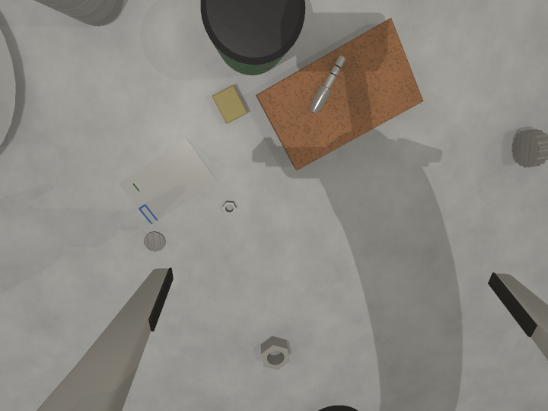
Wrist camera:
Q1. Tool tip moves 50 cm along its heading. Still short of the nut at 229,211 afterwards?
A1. no

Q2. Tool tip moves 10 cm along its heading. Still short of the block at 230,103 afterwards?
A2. yes

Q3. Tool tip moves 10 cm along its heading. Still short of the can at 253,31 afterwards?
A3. yes

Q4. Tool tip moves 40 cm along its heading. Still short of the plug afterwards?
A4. no

